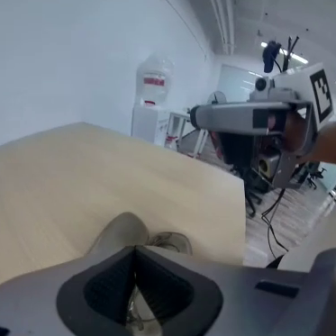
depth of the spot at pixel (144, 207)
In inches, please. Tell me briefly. Around 11.5 inches.
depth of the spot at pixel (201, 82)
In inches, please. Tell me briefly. Around 126.2 inches.
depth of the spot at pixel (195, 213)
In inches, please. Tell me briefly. Around 12.4 inches.
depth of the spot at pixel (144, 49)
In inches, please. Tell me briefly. Around 42.2 inches.
